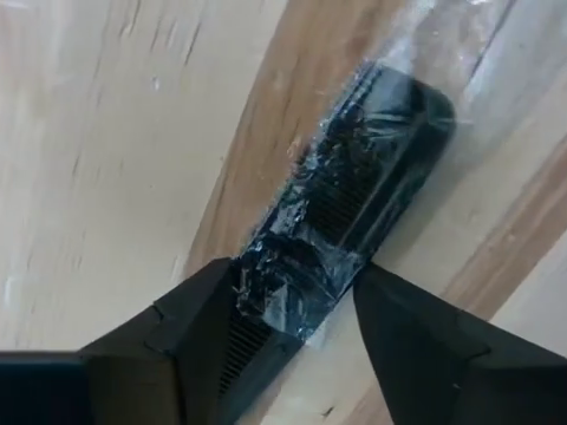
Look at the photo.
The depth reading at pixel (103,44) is 84 millimetres.
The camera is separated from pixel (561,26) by 81 millimetres.
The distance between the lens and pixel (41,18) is 82 millimetres.
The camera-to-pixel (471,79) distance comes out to 86 millimetres.
